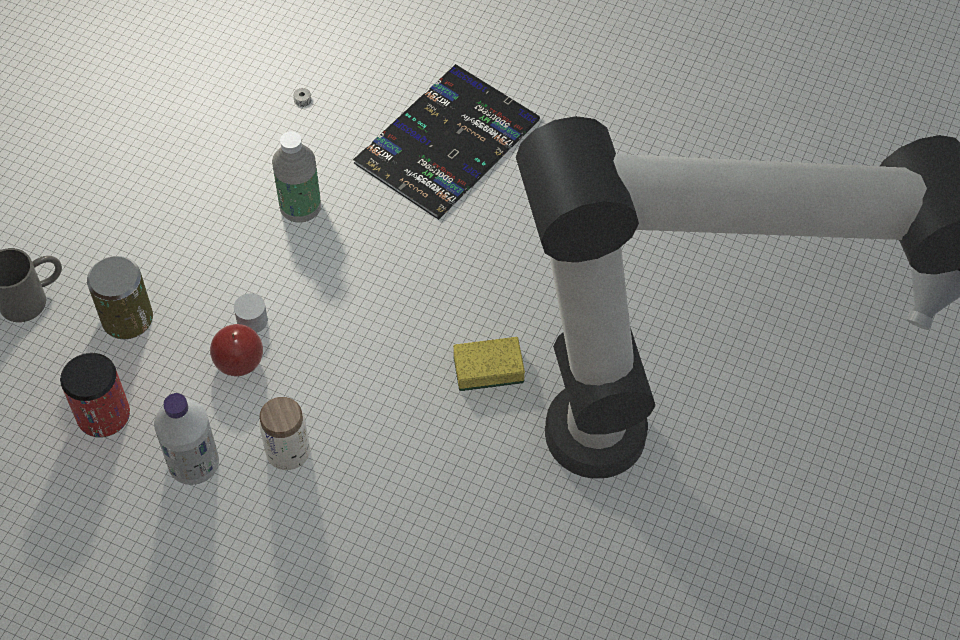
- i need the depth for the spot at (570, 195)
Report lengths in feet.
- 5.4 ft
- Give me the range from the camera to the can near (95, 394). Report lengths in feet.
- 6.9 ft
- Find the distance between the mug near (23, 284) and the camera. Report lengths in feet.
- 7.3 ft
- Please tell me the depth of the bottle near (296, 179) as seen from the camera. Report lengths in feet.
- 7.5 ft
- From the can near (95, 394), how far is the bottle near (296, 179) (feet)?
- 1.4 ft
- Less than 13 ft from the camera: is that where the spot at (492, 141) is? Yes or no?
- yes
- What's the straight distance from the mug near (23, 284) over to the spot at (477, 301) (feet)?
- 2.1 ft
